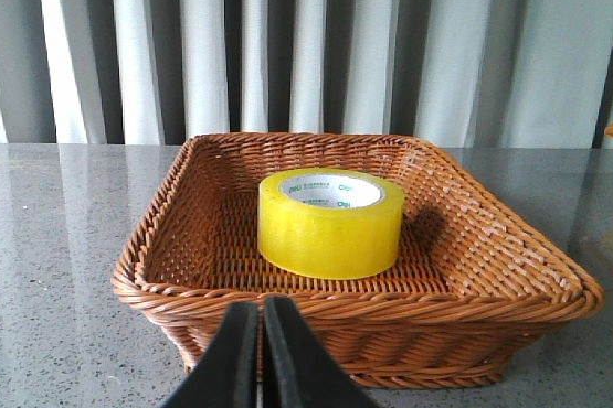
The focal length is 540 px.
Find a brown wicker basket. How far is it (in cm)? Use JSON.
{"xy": [479, 283], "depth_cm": 35.3}
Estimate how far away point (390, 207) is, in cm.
38.5
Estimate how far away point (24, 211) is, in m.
0.527
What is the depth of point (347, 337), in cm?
27.3
